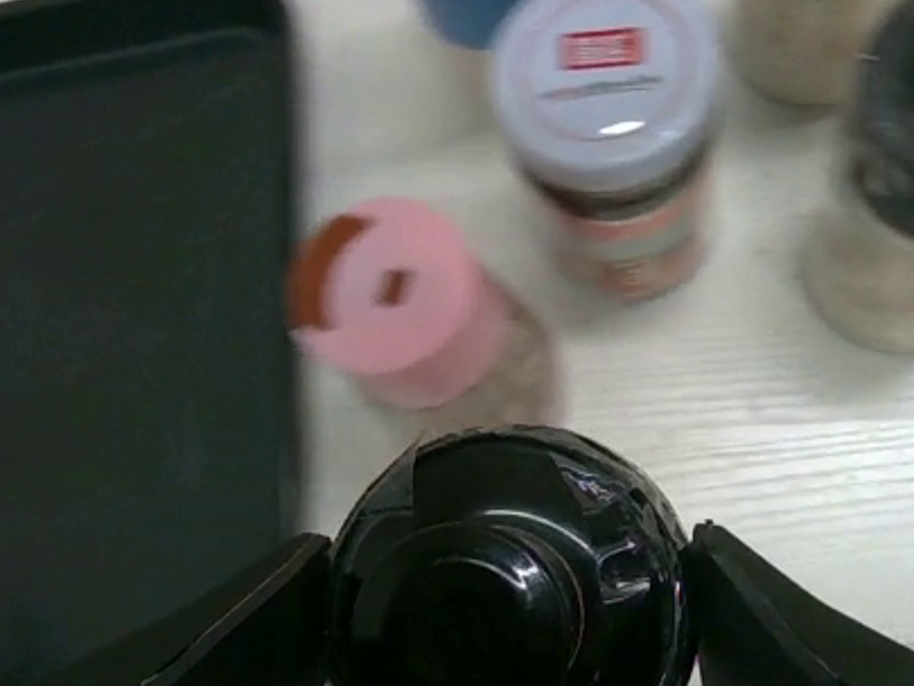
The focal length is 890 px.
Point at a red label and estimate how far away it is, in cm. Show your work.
Location: (585, 50)
Edges: (559, 51), (643, 46)
Apparent span = √((643 − 559)² + (51 − 46)²) = 84 px
Physical span ≈ 2.2 cm
Depth = focal length × physical span ÷ apparent span = 890 × 2.2 ÷ 84 = 23.3 cm
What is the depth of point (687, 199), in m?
0.258
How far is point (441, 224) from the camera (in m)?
0.217
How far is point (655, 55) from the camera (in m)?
0.229
